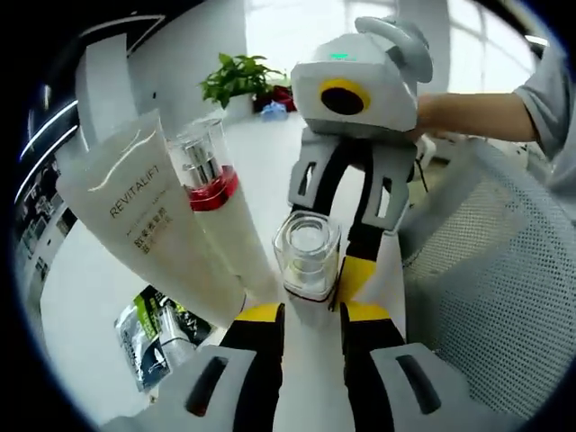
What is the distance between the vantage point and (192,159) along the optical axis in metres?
0.090

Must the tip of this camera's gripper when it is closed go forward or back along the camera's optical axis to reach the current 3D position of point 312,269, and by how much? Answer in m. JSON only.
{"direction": "back", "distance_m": 0.034}

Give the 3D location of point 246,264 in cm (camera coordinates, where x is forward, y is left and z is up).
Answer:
(14.7, 4.9, -3.4)

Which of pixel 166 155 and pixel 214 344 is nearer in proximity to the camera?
pixel 166 155

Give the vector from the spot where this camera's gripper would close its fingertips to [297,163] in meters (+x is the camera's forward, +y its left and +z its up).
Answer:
(0.018, 0.004, 0.095)

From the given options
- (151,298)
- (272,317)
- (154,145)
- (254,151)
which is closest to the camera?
(154,145)

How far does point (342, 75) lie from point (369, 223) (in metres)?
0.088

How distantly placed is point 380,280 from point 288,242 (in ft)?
0.480

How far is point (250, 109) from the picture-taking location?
2.622 ft

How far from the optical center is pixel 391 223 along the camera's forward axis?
113mm

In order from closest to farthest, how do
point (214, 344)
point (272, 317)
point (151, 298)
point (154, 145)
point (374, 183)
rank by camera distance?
point (154, 145)
point (272, 317)
point (374, 183)
point (214, 344)
point (151, 298)

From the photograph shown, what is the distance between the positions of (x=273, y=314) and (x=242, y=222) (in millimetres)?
68

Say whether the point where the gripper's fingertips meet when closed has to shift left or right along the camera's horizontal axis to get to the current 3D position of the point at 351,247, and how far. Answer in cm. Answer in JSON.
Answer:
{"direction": "right", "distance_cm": 3.2}

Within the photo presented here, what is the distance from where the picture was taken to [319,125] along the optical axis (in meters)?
0.121

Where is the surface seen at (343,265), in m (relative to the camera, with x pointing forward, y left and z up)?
(0.125, -0.025, -0.029)

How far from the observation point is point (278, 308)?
10.4cm

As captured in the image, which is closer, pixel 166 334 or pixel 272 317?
pixel 272 317

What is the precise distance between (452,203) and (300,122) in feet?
1.982

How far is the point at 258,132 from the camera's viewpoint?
583mm

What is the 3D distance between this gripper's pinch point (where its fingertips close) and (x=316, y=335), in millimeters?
64

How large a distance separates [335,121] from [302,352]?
0.187 meters

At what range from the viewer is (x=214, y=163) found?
10.4 centimetres

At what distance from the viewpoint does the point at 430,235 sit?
201 mm

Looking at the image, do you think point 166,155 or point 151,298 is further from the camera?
point 151,298

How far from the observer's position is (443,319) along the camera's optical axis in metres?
0.139

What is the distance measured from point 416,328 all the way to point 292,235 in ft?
0.589

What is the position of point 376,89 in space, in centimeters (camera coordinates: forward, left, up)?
(7.0, -3.3, 6.2)
